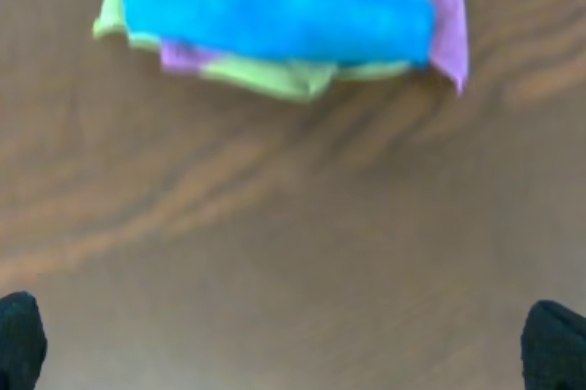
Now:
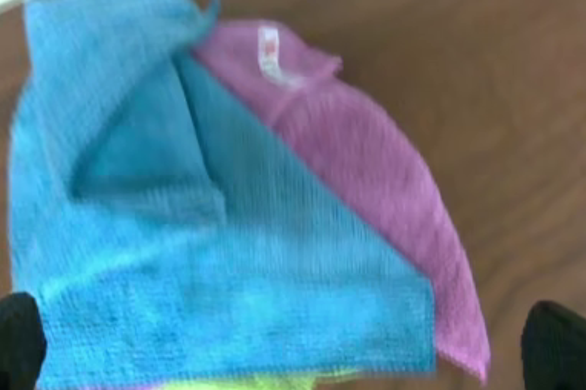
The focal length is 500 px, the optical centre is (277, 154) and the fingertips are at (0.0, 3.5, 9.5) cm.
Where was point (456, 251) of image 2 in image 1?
out of view
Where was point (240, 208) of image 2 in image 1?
out of view
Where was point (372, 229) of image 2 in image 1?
out of view
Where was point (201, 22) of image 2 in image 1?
out of view
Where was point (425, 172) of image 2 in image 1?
out of view
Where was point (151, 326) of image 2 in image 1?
[219, 5]
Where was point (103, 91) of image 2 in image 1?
out of view
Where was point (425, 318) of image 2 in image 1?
[425, 32]
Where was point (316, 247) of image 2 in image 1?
out of view
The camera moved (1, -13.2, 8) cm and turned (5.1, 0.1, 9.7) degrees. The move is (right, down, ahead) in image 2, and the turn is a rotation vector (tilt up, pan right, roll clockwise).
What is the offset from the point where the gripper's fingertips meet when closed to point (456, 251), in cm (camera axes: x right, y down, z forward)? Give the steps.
Match in image 1: out of view, so can't triangulate
Depth ≈ 22.7 cm
Right of the camera = (x - centre x) * depth / focal length = (456 - 277) * 22.7 / 500 = 8.1 cm
Down from the camera = (y - centre y) * depth / focal length = (251 - 154) * 22.7 / 500 = 4.4 cm
From the fingertips = (right, down, depth) - fingertips = (8.1, 4.4, 22.7) - (0.0, 3.5, 9.5) = (8.1, 0.9, 13.2) cm
Is that point where the fingertips would close? no
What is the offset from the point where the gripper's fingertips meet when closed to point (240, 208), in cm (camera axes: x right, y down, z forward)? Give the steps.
Match in image 1: out of view, so can't triangulate
Depth ≈ 21.8 cm
Right of the camera = (x - centre x) * depth / focal length = (240 - 277) * 21.8 / 500 = -1.6 cm
Down from the camera = (y - centre y) * depth / focal length = (208 - 154) * 21.8 / 500 = 2.4 cm
From the fingertips = (right, down, depth) - fingertips = (-1.6, 2.4, 21.8) - (0.0, 3.5, 9.5) = (-1.6, -1.1, 12.3) cm
Is that point where the fingertips would close? no
